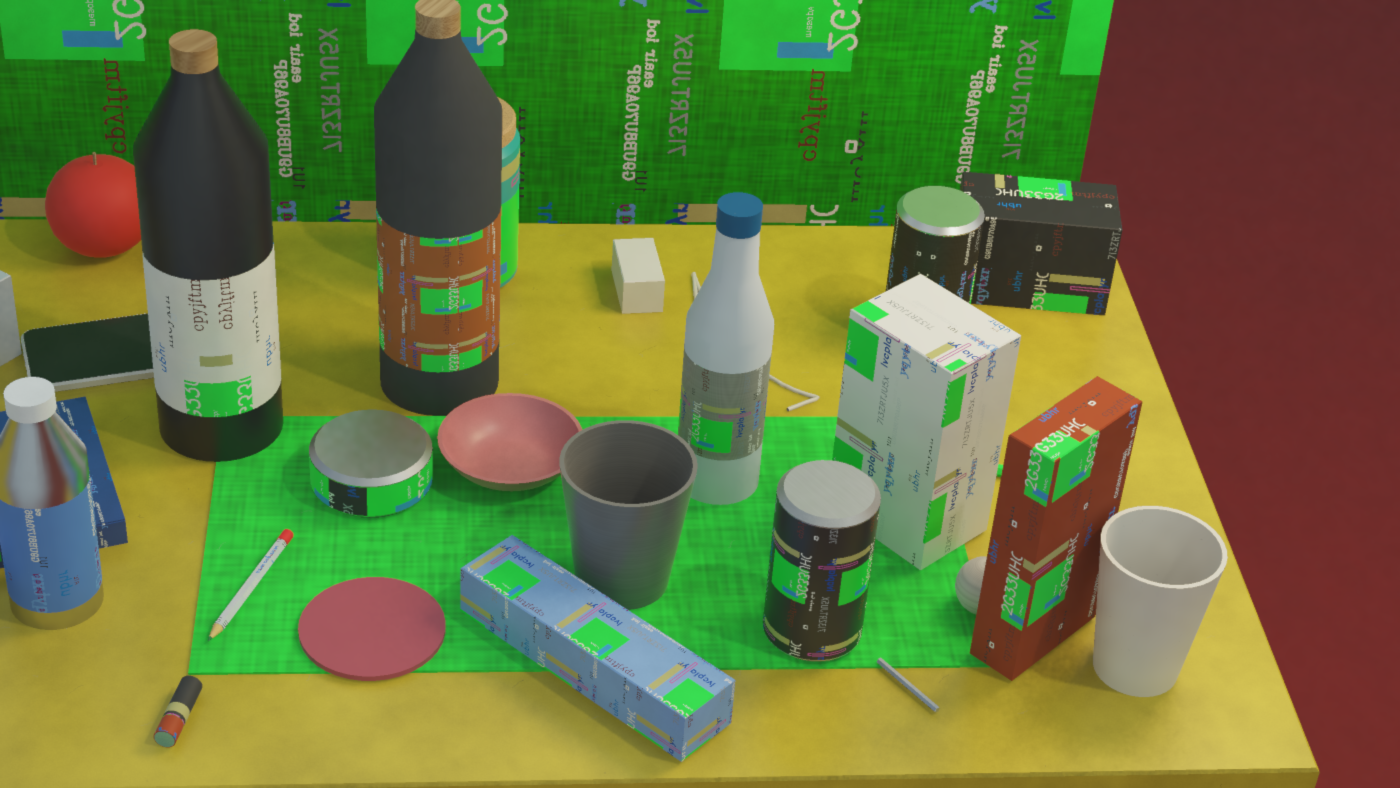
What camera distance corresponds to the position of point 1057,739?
1.502 metres

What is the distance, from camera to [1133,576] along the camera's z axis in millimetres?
1471

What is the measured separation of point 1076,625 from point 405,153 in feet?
1.808

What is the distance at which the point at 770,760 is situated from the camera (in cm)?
147.1

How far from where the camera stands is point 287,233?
1.906 metres

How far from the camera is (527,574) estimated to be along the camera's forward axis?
1.534 meters

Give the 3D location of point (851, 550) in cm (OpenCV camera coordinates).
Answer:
(9.5, 9.8, 148.4)

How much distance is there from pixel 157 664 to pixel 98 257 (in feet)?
1.511

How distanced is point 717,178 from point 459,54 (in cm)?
52.4

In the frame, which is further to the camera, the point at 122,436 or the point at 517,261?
the point at 517,261

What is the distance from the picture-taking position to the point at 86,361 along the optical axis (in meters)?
1.740

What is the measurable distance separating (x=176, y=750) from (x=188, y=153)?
0.382 metres

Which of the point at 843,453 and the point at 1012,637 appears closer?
the point at 1012,637

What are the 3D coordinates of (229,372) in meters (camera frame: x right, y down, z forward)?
(-0.323, -0.015, 1.623)

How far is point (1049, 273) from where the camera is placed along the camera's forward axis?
186.4 cm

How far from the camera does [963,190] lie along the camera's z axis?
6.127 ft

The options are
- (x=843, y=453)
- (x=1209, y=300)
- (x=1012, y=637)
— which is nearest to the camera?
(x=1012, y=637)

